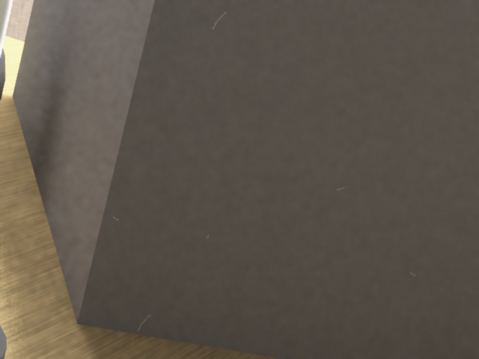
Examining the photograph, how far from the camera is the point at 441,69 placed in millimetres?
534

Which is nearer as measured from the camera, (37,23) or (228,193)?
(228,193)

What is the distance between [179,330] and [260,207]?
4.5 cm

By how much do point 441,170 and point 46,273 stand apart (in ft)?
0.435

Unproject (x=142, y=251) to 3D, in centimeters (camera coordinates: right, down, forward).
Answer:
(-2.9, 2.2, 53.2)

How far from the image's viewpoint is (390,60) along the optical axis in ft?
1.738

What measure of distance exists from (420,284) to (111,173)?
103 mm

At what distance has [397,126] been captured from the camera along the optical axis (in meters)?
0.536

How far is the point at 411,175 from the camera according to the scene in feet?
1.775

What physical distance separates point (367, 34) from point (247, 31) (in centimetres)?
3.6

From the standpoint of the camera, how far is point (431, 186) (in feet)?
1.783

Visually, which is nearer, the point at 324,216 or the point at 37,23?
the point at 324,216

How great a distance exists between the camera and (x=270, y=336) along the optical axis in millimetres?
547

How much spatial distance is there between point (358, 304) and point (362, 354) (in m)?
0.017

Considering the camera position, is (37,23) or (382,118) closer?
(382,118)

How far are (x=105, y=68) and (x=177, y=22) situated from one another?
0.064m

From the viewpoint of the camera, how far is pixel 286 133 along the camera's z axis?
53.0cm

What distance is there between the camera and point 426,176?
1.779ft

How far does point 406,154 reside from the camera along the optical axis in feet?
1.768

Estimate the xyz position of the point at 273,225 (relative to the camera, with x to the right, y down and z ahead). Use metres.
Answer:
(0.010, 0.014, 0.537)

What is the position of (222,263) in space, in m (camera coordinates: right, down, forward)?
(-0.005, 0.025, 0.538)
